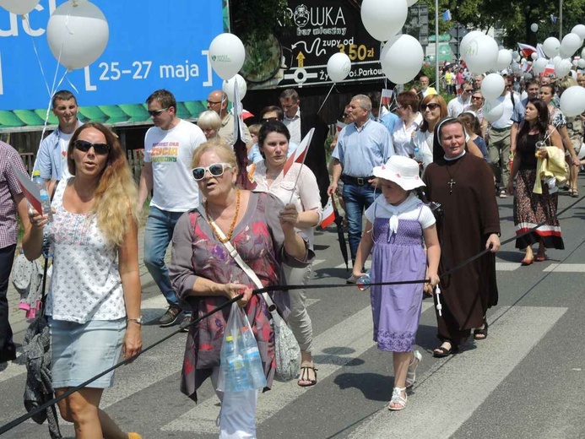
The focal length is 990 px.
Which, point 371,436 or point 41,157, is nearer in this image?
point 371,436

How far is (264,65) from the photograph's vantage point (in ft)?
66.1

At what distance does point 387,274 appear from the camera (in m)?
6.23

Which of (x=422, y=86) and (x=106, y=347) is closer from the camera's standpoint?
(x=106, y=347)

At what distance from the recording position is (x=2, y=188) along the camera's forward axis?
6949 millimetres

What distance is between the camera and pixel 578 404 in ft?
19.6

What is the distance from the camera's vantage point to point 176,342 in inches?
316

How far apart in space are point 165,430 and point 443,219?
9.44 feet

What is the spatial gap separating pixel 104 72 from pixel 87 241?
38.1ft

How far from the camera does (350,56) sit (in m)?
22.0

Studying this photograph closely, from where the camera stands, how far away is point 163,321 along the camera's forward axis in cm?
862

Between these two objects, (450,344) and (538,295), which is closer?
(450,344)

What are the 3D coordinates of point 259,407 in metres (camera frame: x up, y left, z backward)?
(-1.17, 0.20, -6.16)

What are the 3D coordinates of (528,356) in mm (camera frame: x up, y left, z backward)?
(-991, -1702, -7152)

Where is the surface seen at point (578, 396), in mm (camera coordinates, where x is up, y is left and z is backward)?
(-1102, -1784, -6168)

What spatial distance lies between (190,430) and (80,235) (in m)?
1.67

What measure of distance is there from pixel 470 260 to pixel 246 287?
110 inches

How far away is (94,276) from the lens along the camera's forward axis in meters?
4.57

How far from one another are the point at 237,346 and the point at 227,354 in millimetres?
60

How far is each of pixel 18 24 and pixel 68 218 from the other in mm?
10828

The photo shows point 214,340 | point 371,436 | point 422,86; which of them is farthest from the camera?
point 422,86

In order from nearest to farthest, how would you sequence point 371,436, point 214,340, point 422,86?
point 214,340, point 371,436, point 422,86

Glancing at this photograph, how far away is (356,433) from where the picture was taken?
5594 millimetres
